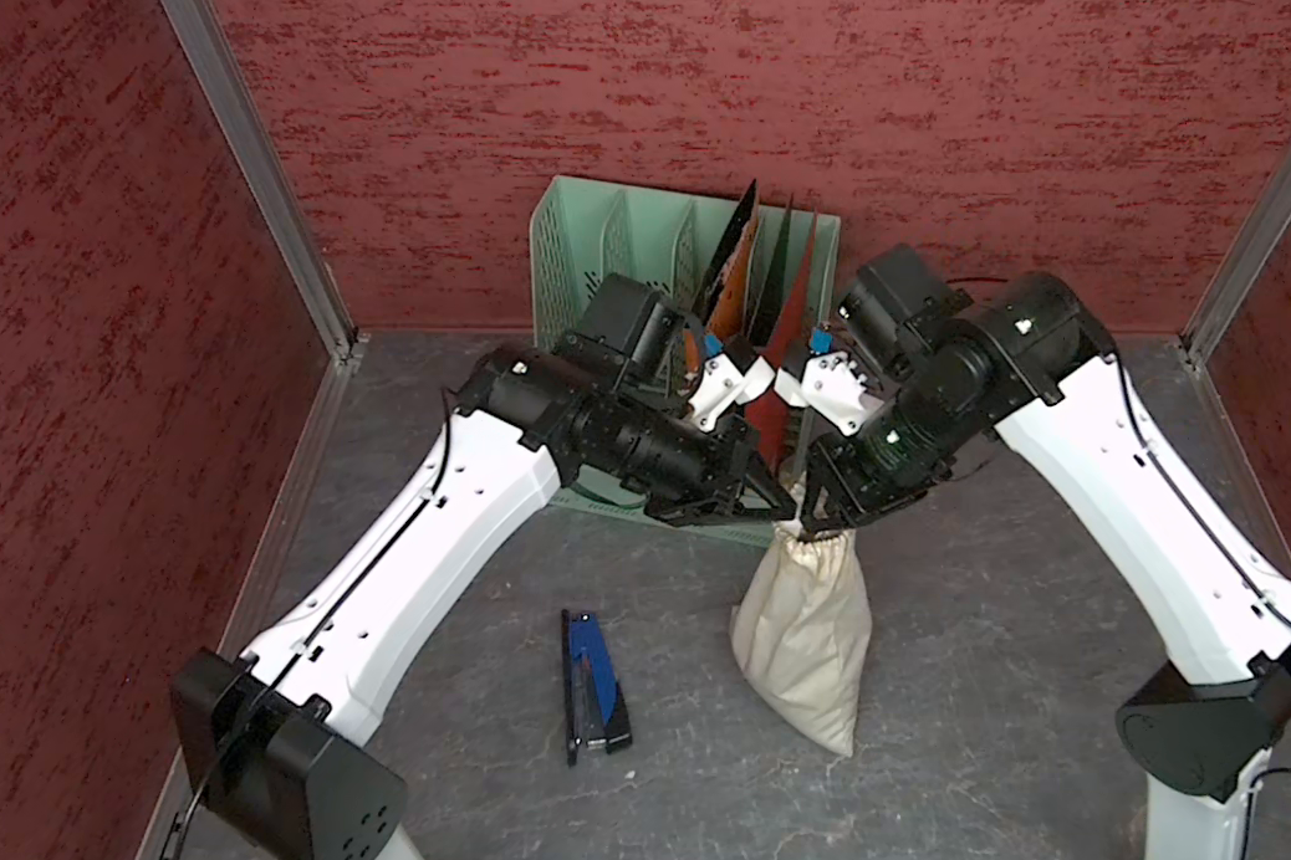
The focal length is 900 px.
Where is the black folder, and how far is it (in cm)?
(704, 292), 84.2 cm
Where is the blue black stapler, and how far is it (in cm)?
(596, 716), 87.2 cm
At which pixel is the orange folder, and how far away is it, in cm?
(735, 276), 86.8 cm
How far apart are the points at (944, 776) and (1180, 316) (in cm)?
74.6
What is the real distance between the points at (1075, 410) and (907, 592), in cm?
54.1
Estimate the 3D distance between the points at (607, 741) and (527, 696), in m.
0.107
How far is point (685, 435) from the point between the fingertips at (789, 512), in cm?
12.1
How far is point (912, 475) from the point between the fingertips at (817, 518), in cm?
12.2
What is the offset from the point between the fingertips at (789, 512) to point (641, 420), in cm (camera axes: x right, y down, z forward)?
-10.7, -7.3, -9.0
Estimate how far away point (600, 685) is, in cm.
89.1
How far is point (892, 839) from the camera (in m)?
0.831
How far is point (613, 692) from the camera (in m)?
0.892
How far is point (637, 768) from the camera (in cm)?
86.9
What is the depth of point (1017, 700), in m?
0.915
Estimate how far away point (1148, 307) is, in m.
1.235
